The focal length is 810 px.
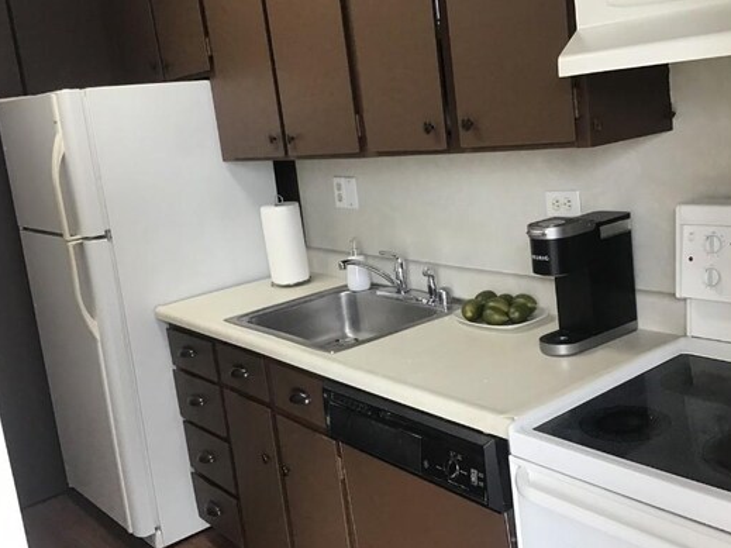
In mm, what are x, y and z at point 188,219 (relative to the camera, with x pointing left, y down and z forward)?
(639, -198, 2943)

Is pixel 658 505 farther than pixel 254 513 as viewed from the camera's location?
No

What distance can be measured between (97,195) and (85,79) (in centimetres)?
97

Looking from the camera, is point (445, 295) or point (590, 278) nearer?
point (590, 278)

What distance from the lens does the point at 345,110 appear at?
2253mm

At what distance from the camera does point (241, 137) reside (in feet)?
9.23

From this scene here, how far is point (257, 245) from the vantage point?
312cm

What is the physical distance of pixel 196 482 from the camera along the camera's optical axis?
2992mm

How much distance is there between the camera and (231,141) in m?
2.89

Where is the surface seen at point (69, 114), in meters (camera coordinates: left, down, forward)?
(0.97, -0.52, 2.67)

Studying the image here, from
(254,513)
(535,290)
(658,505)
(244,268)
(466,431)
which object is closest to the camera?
(658,505)

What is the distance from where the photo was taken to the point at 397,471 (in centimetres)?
186

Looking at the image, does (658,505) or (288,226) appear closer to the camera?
(658,505)

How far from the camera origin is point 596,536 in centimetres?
138

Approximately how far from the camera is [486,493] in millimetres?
1599

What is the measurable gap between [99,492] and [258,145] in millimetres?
1527

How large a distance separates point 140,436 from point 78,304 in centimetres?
51

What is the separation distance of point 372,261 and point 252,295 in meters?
0.45

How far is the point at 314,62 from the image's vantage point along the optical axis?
2.32m

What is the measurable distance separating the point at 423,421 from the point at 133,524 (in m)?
1.66

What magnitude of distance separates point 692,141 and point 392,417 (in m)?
0.91

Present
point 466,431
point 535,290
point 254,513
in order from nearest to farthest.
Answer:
point 466,431, point 535,290, point 254,513

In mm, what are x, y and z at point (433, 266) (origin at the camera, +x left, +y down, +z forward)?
(-214, -22, 2557)
